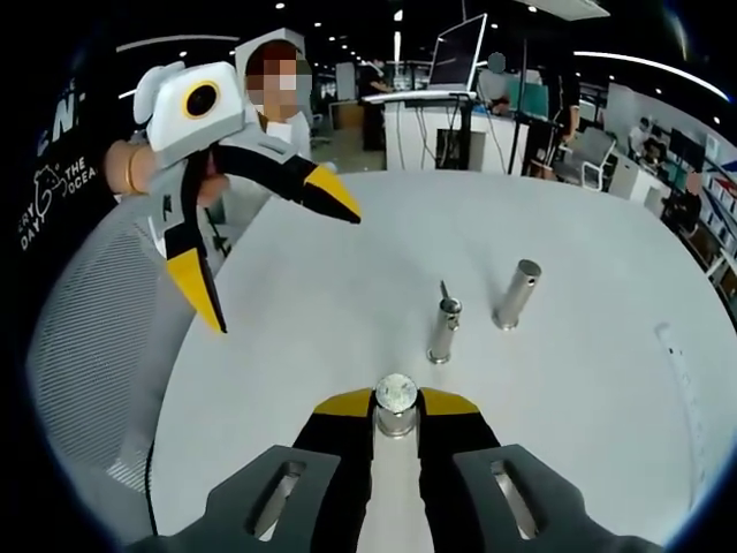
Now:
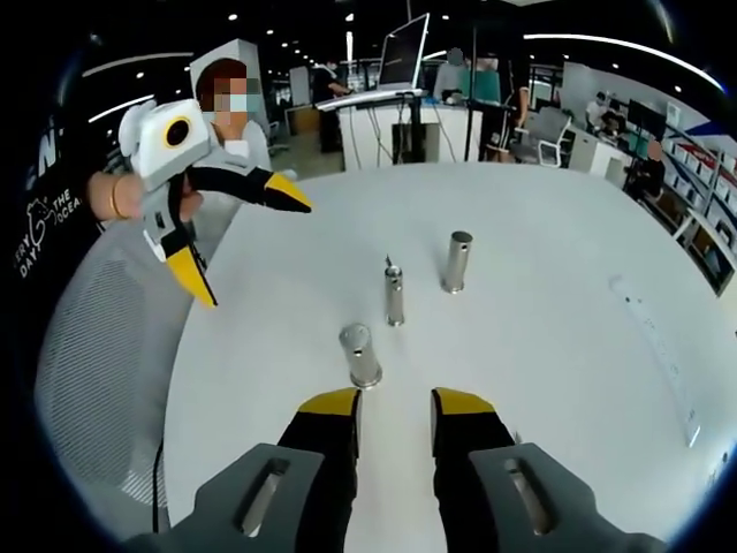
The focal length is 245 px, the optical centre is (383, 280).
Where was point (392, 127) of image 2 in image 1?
[437, 131]
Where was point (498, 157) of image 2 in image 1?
[541, 174]
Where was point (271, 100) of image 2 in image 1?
[316, 93]
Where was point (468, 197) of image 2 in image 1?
[521, 215]
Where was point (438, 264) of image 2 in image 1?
[491, 292]
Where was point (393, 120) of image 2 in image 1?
[440, 124]
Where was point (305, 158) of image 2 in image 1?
[347, 153]
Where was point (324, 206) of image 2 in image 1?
[368, 210]
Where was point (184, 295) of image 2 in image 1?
hidden
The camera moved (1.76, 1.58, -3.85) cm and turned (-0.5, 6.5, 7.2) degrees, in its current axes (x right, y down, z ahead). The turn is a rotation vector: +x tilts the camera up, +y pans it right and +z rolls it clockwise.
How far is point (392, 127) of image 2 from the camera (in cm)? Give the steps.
Same point in image 1: (437, 131)
Lens distortion: too large to triangulate
Estimated depth ~ 165.7 cm
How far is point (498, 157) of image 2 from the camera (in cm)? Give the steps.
Same point in image 1: (541, 174)
Lens distortion: too large to triangulate
Estimated depth ~ 183.4 cm
